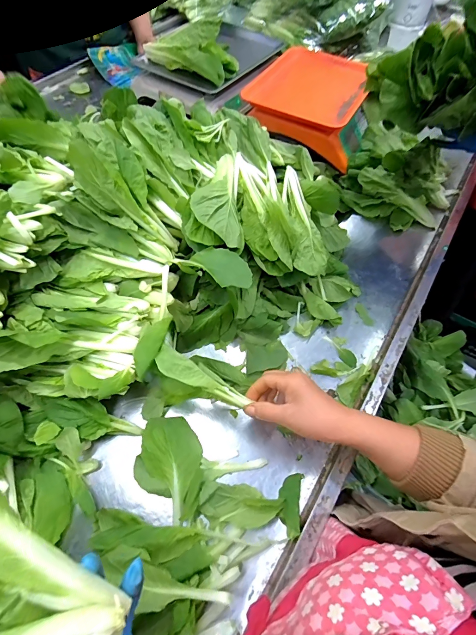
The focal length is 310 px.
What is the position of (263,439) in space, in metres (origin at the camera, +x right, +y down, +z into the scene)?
(0.035, 0.168, 0.427)

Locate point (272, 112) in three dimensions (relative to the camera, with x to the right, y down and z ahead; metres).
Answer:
(0.074, -0.437, 0.661)

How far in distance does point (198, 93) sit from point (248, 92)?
0.12 m

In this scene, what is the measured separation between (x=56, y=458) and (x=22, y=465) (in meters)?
0.05

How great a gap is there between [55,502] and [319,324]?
42.9 cm

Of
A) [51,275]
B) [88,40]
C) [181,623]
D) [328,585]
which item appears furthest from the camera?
[88,40]

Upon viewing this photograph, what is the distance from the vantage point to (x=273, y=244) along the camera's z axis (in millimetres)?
450

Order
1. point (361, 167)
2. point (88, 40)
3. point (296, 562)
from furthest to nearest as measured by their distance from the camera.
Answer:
point (88, 40) → point (361, 167) → point (296, 562)

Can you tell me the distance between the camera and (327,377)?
0.47 metres

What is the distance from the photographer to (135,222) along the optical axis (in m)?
0.39

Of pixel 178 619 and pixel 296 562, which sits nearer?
pixel 178 619

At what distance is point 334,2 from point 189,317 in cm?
91.6

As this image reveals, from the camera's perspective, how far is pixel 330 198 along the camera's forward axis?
1.682ft

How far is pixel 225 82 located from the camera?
0.69 m

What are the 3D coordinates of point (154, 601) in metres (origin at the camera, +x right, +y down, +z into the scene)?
(-0.082, 0.277, 0.303)

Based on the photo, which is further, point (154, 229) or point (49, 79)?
point (49, 79)

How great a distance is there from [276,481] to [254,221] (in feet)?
1.17

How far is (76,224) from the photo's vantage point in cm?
41.0

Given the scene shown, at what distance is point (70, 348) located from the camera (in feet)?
1.21

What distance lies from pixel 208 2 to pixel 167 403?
1314 millimetres

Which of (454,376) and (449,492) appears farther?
(454,376)

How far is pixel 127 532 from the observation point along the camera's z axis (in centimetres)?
34.7

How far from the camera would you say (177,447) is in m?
0.40
